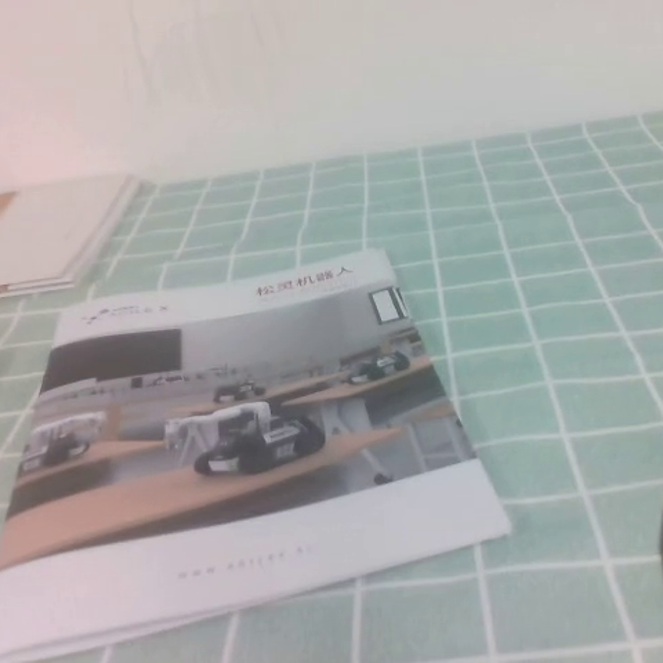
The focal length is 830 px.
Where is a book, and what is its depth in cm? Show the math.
Position in the image: (246, 442)
Endpoints: (13, 495), (439, 382)
Size in the image = √((439 - 13)² + (495 - 382)²) = 441 px
Actual size ≈ 20.8 cm
Depth = focal length × actual size / size in the image = 830 × 20.8 / 441 = 39.1 cm
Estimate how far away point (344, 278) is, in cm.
54.0
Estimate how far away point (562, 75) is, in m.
0.715
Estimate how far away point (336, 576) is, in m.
0.325
